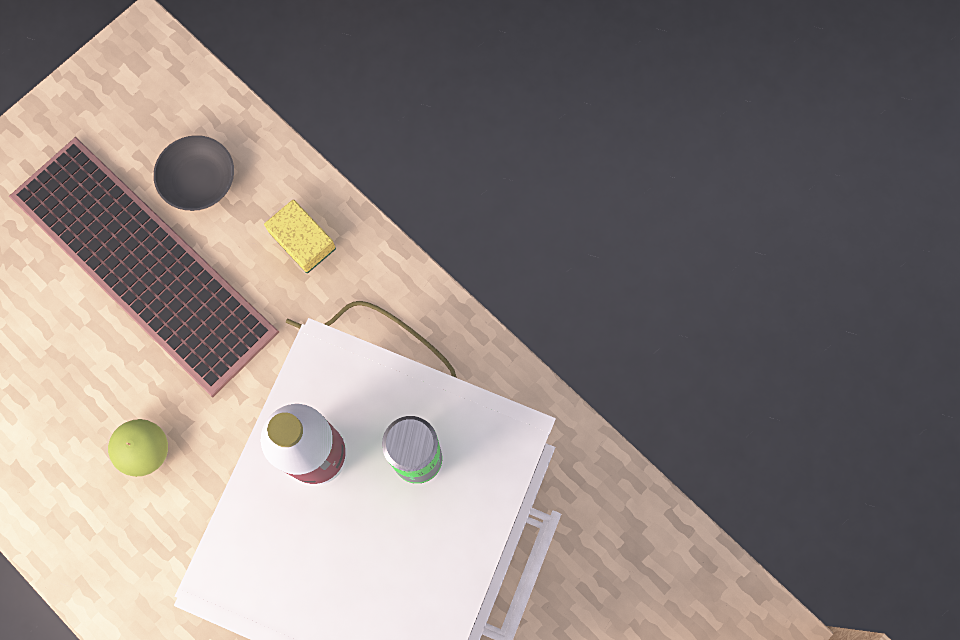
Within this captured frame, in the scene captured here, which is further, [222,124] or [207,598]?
[222,124]

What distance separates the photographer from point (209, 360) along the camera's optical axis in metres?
1.431

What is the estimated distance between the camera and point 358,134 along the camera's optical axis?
2.492m

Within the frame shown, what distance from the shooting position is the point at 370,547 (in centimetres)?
107.1

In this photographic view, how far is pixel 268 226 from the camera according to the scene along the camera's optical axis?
1.457m

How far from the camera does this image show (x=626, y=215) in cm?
244.2

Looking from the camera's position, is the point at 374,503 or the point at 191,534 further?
the point at 191,534

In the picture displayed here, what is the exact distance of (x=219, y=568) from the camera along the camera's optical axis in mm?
1065

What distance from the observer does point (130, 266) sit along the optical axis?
146.5 centimetres

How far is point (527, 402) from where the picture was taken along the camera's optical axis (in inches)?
56.48

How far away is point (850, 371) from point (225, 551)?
5.593 feet

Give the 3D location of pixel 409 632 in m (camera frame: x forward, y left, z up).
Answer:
(1.050, 0.073, -0.322)

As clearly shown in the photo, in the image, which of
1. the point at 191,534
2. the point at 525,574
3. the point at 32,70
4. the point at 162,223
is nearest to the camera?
the point at 525,574

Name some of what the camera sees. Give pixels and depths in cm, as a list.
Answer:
- sponge [300, 236]: 145.4 cm
- keyboard [144, 266]: 146.8 cm

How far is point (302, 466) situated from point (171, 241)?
0.643 meters

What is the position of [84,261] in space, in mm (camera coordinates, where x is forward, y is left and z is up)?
(1468, 569, 84)

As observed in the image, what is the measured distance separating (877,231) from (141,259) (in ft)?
5.685

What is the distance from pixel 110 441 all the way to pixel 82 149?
1.482ft
